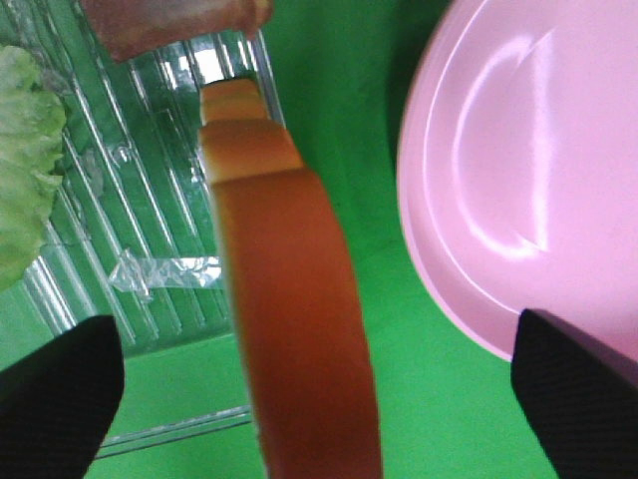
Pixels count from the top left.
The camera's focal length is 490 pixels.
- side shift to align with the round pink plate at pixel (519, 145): 8 cm to the right
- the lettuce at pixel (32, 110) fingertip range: 14 cm
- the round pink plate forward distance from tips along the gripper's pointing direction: 10 cm
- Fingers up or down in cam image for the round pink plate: Up
